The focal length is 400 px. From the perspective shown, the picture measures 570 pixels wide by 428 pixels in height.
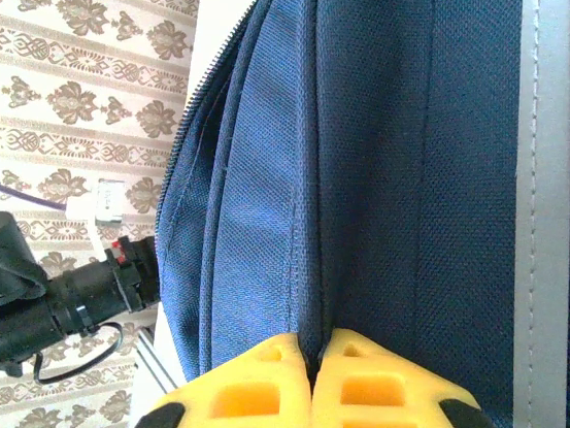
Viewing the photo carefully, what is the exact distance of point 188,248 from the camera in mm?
149

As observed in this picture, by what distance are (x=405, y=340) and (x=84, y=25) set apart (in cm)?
72.1

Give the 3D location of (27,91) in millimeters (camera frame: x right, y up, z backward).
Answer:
(-389, 185, -615)

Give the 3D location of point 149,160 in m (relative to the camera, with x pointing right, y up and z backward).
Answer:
(-0.248, 0.099, -0.748)

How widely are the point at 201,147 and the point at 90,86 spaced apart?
24.47 inches

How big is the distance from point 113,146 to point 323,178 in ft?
2.268

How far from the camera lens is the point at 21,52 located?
60.0cm

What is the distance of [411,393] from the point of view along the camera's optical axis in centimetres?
6.5

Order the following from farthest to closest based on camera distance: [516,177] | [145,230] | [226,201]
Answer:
[145,230]
[226,201]
[516,177]

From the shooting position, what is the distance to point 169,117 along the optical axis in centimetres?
75.1

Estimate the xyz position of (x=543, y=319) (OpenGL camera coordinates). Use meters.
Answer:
(0.062, -0.025, -0.093)

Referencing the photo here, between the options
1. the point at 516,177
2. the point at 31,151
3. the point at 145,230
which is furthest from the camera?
the point at 145,230

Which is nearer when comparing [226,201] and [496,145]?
[496,145]

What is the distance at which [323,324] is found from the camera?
3.59 inches

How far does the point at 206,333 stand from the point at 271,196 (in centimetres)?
5.4

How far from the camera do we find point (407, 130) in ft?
0.352

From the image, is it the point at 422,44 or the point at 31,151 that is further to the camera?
the point at 31,151

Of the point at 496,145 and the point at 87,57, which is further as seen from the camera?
the point at 87,57

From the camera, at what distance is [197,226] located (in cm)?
14.8

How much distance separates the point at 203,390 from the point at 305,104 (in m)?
0.065

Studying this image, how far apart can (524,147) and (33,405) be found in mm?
867

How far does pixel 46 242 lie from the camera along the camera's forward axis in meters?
0.676

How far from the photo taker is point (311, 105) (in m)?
0.096
